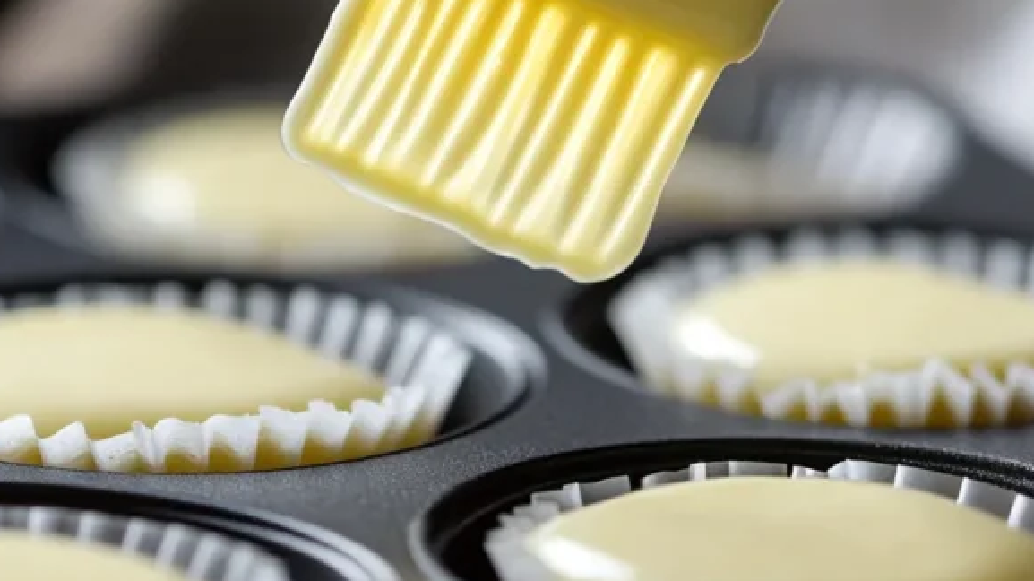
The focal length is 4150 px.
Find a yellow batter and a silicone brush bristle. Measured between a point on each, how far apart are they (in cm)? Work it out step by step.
Yellow batter: at (789, 547), depth ≈ 44.6 cm
Silicone brush bristle: at (500, 104), depth ≈ 45.8 cm
Difference across the image ≈ 5.7 cm
Depth difference = 45.8 - 44.6 = 1.2 cm
Total distance = √(difference across the image² + depth difference²) = √(5.7² + 1.2²) = 5.8 cm
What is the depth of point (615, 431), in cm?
48.5
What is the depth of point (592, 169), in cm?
45.9
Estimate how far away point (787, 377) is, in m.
0.514
